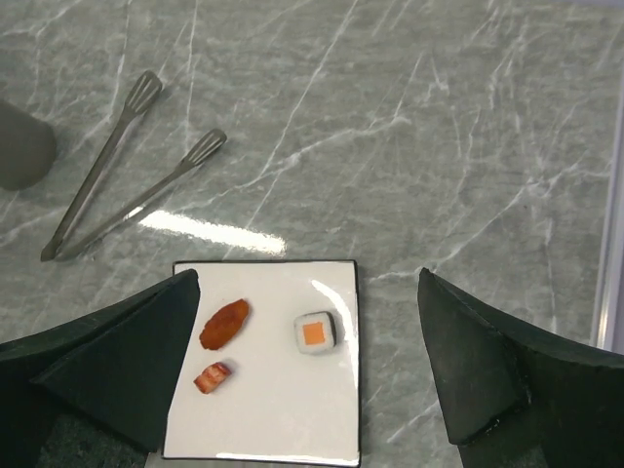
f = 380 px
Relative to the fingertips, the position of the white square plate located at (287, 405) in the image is lower.
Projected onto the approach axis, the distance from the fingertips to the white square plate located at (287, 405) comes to 0.04 meters.
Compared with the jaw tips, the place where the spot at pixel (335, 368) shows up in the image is lower.
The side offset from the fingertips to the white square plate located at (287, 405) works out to 0.03 meters left.
